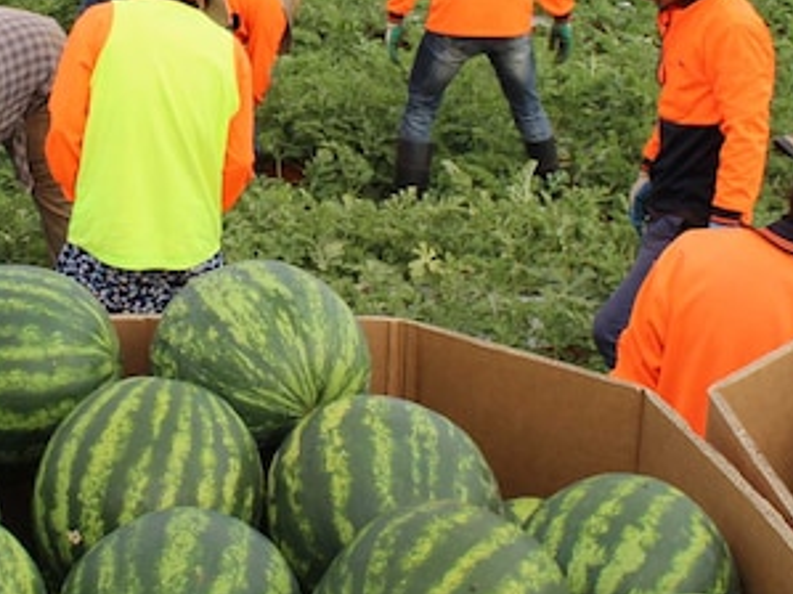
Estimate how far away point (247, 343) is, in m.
2.277
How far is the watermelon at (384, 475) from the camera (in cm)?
199.9
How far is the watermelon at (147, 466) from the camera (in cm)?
203.9
